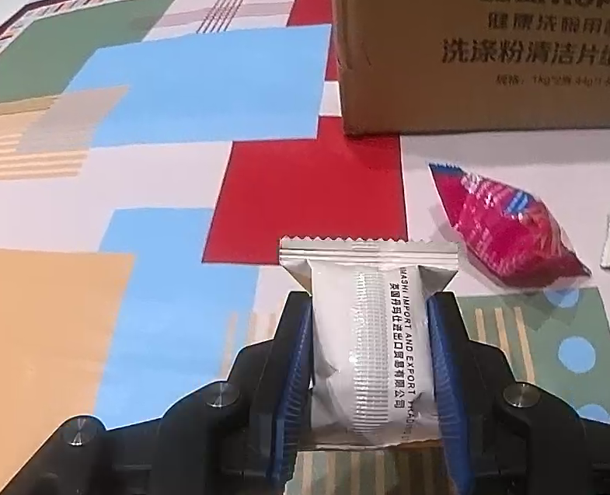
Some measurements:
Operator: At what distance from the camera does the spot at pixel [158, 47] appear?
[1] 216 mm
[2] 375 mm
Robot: 2
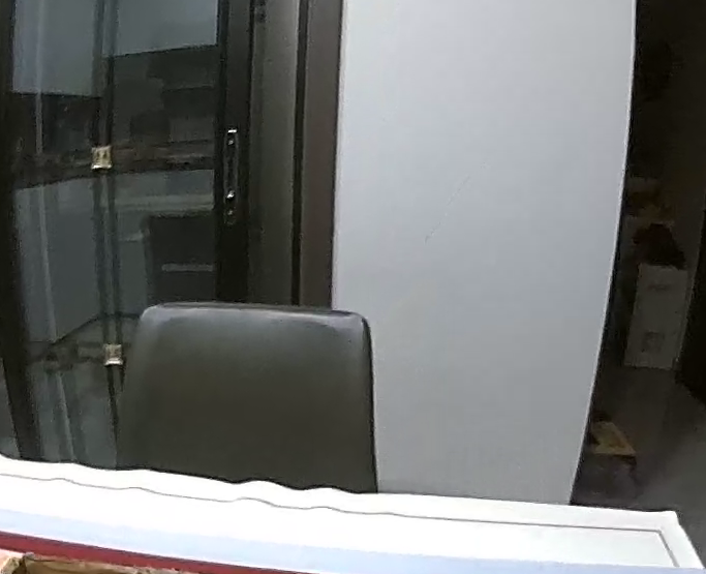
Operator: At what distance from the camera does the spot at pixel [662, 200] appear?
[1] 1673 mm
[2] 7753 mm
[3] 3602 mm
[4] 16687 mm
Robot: 3
